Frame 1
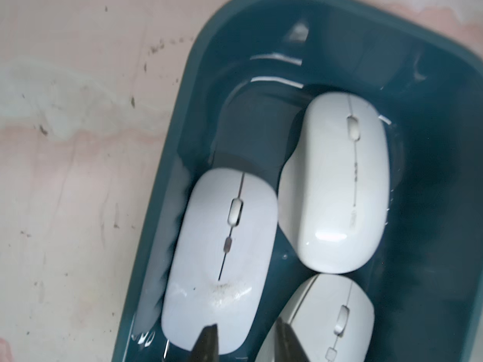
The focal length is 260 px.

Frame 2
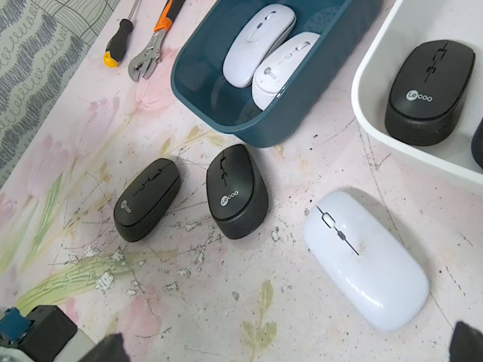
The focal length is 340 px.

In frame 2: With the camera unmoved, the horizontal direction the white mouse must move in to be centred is left.
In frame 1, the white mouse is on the right.
